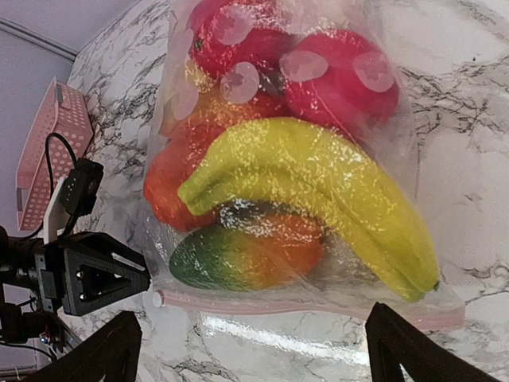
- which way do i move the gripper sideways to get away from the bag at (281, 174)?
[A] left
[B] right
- [A]
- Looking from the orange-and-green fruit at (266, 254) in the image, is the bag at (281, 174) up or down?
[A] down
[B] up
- [B]
